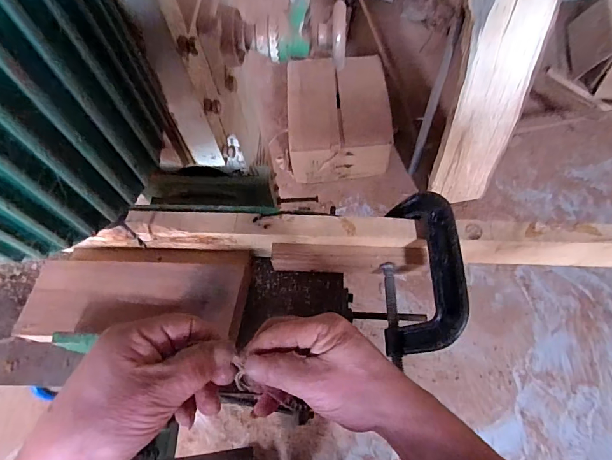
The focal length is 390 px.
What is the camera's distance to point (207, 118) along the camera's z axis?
41.8 centimetres

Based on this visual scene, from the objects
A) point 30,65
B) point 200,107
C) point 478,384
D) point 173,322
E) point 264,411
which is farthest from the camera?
point 478,384

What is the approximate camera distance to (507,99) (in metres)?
1.169

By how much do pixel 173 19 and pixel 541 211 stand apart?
1.550 m

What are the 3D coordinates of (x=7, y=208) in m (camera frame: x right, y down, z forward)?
(-0.169, -0.012, 0.227)

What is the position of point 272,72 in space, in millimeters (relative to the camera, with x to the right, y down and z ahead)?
(-153, -731, 1807)

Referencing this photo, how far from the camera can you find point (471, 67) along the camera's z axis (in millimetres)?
1066

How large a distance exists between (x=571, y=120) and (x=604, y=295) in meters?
0.750

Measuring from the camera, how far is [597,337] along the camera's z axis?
1.262 metres

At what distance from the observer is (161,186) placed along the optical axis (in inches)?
27.13

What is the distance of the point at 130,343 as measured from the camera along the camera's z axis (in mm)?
240

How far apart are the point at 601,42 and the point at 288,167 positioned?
1429 mm

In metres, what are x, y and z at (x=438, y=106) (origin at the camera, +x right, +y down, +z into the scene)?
(0.435, -0.407, 1.252)

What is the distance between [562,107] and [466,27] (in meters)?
0.978

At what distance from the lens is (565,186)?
1.495 m

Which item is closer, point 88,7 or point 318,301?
point 88,7

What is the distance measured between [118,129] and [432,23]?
6.661 ft

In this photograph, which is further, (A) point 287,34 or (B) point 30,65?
(A) point 287,34

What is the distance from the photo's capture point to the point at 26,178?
0.220 m

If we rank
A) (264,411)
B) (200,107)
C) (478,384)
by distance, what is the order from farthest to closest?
(478,384) → (200,107) → (264,411)

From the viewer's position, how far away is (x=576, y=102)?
162.3 centimetres

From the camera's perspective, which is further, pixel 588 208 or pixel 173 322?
pixel 588 208

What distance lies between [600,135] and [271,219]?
1.772 metres
